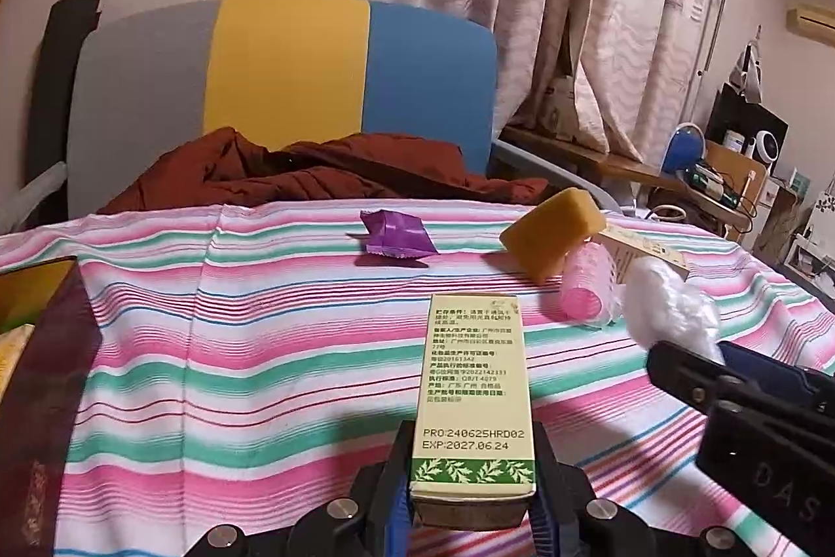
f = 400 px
### How far away from the viewer does the striped tabletop near <217, 390> sit in meters? Answer in JSON.
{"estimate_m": 0.164}

### Can you estimate how wide the slim pale-green carton near <477, 390> actually is in meters? Answer in JSON.
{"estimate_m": 0.030}

### What's the depth of the slim pale-green carton near <477, 390> in this frame in meters? Answer in JSON.
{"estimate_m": 0.107}

